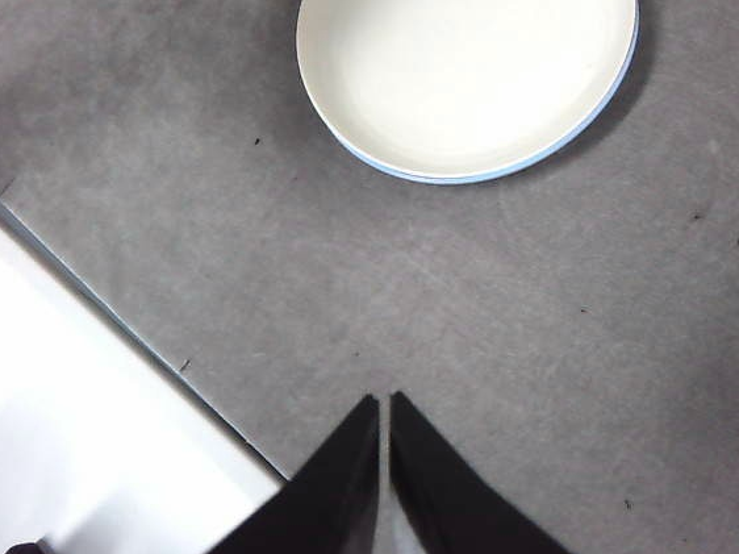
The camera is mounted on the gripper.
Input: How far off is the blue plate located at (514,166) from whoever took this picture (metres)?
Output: Depth: 0.333 metres.
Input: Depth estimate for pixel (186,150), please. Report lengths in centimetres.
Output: Looks like 42.3 centimetres.
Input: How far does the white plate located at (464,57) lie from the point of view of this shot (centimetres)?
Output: About 37.2 centimetres from the camera.
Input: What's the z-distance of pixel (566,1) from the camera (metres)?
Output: The depth is 0.359 metres.
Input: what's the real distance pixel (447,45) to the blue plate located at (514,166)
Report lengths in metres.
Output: Around 0.102 metres.
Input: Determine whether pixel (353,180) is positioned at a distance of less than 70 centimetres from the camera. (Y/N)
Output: Y
